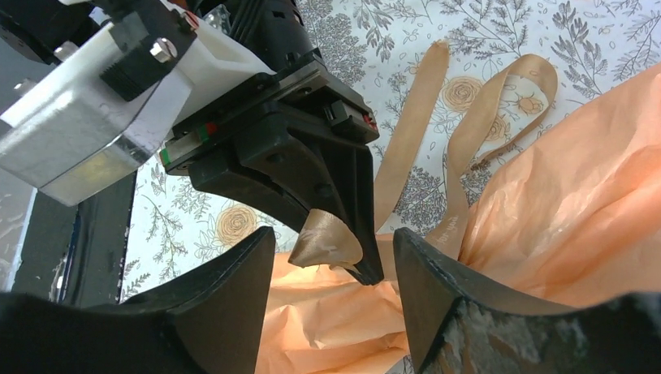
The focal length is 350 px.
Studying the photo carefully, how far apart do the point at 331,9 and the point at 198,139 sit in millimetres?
315

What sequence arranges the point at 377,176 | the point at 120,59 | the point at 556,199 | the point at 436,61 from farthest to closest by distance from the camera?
1. the point at 436,61
2. the point at 377,176
3. the point at 556,199
4. the point at 120,59

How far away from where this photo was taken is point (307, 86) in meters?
0.13

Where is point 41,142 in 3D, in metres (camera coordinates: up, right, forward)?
(0.011, -0.072, 0.087)

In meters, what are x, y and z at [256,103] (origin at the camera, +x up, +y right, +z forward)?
(0.032, -0.028, 0.135)

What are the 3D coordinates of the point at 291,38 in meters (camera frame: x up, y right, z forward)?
(0.069, -0.018, 0.165)

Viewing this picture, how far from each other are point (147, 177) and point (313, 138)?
0.913 ft

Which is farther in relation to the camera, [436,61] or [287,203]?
[436,61]

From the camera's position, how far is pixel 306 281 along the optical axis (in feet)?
0.76

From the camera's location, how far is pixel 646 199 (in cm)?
18.0

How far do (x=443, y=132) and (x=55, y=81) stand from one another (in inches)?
10.93

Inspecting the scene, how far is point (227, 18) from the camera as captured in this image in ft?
0.53

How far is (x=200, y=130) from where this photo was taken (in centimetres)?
14.1

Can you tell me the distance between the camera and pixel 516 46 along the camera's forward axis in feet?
1.06

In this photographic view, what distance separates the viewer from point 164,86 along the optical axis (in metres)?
0.10

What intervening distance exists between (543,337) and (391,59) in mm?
339

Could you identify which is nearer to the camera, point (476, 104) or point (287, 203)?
point (287, 203)

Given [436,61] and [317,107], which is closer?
[317,107]

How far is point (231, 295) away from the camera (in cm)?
9.1

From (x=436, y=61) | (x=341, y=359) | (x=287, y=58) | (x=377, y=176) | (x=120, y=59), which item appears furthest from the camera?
(x=436, y=61)

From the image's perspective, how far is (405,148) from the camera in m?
0.31

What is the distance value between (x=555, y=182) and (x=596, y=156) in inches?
0.92

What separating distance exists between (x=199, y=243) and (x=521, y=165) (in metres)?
0.27
